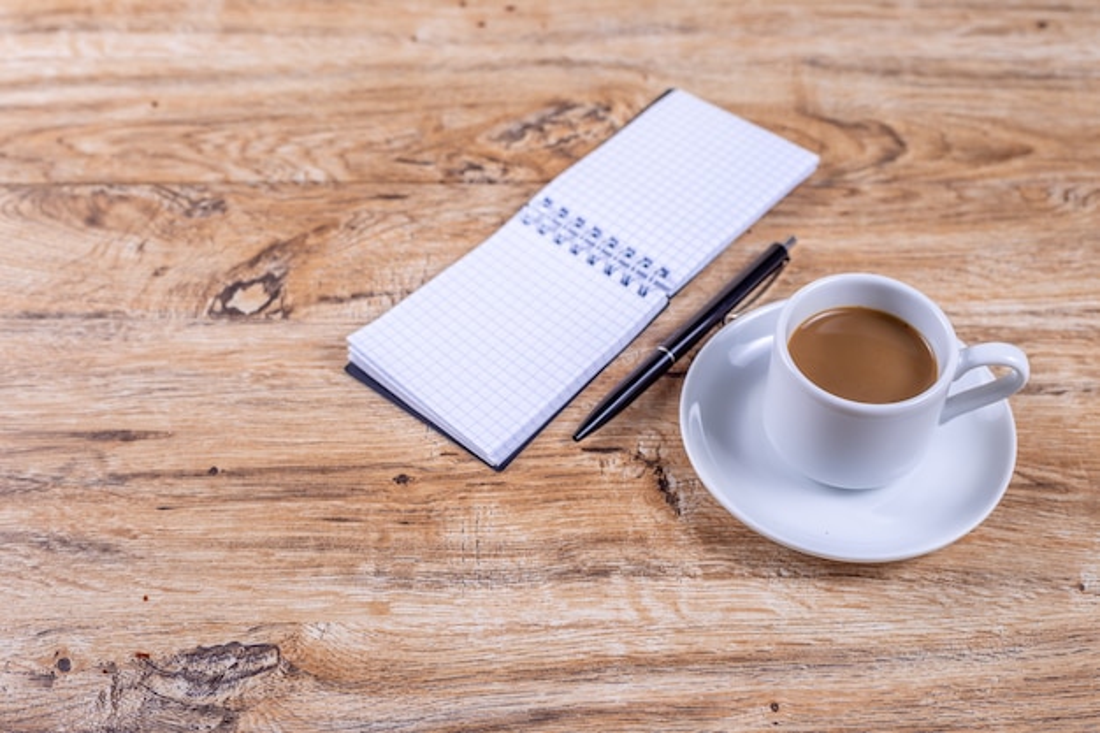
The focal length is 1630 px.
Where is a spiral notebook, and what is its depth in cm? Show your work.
Location: (573, 273)
Opposite edges: (405, 406), (759, 129)
Span in pixels = √((759 − 405)² + (406 − 129)²) = 449 px
Actual span ≈ 19.0 cm
Depth = focal length × actual span / span in pixels = 1630 × 19.0 / 449 = 69.0 cm
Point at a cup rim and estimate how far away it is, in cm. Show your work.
Location: (851, 403)
Opposite edges: (777, 326), (956, 362)
Span in pixels = √((956 − 777)² + (362 − 326)²) = 183 px
Actual span ≈ 6.5 cm
Depth = focal length × actual span / span in pixels = 1630 × 6.5 / 183 = 57.9 cm
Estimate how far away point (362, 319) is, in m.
0.683
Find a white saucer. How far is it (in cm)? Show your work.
Location: (821, 507)
Opposite edges: (680, 415), (990, 510)
Span in pixels = √((990 − 680)² + (510 − 415)²) = 324 px
Actual span ≈ 12.0 cm
Depth = focal length × actual span / span in pixels = 1630 × 12.0 / 324 = 60.4 cm
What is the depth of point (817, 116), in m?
0.771
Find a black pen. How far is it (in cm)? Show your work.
Location: (689, 334)
Opposite edges: (573, 438), (795, 239)
Span in pixels = √((795 − 573)² + (438 − 239)²) = 298 px
Actual span ≈ 12.0 cm
Depth = focal length × actual span / span in pixels = 1630 × 12.0 / 298 = 65.6 cm
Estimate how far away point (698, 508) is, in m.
0.619
